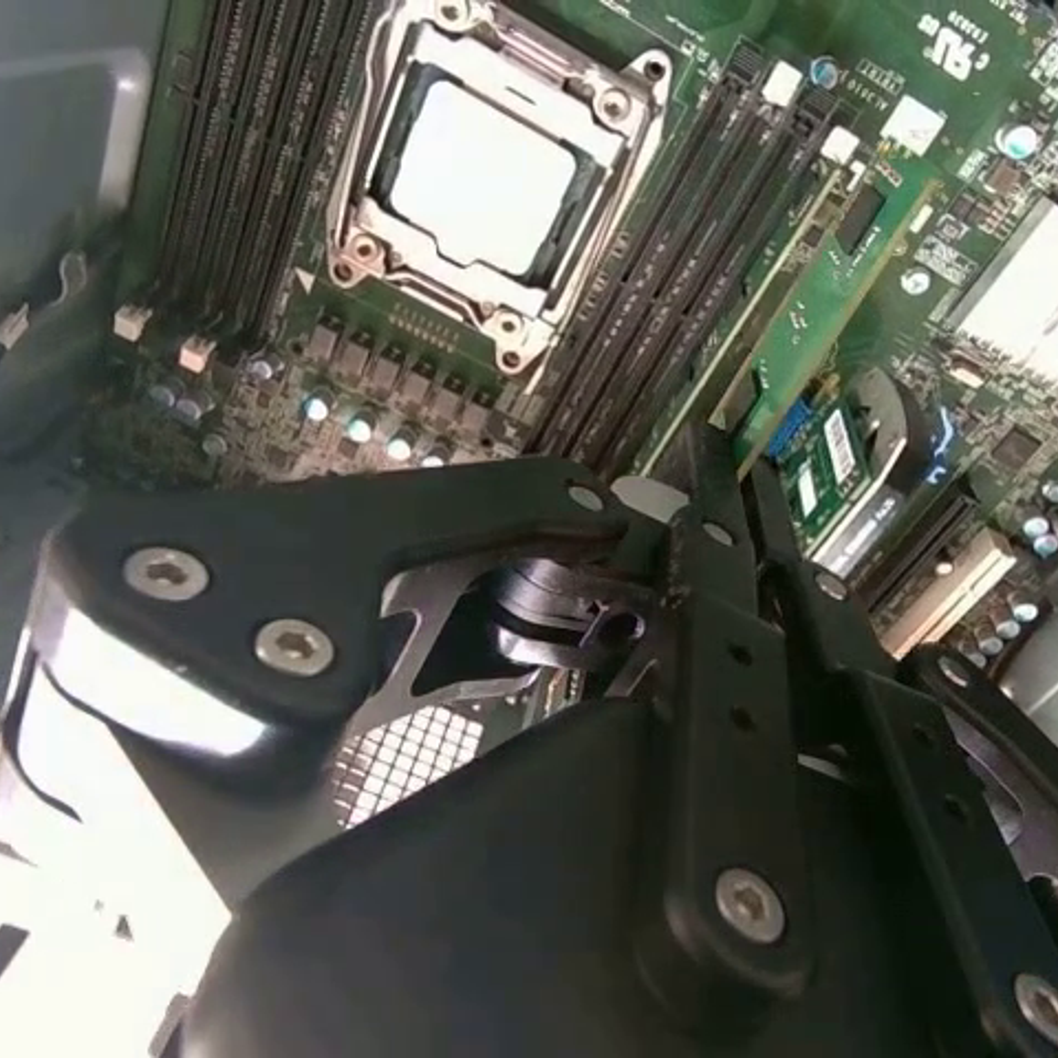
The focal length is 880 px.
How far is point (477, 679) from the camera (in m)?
0.107
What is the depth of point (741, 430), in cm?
16.4
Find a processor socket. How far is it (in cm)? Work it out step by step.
Pixel: (499, 153)
Edges: (350, 145), (619, 222)
Size in the image = sqrt((619 - 350)^2 + (222 - 145)^2) = 280 px
True size: about 7.7 cm
Distance = focal length * true size / size in the image = 880 * 7.7 / 280 = 24.2 cm
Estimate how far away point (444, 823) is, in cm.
6.9
